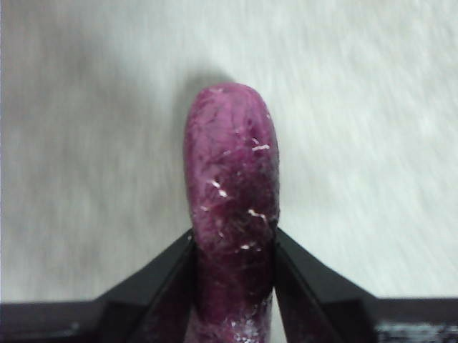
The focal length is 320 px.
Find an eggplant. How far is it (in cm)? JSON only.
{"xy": [230, 179], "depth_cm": 10.4}
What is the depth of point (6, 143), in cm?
14.8
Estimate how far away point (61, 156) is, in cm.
15.0
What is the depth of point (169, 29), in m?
0.16
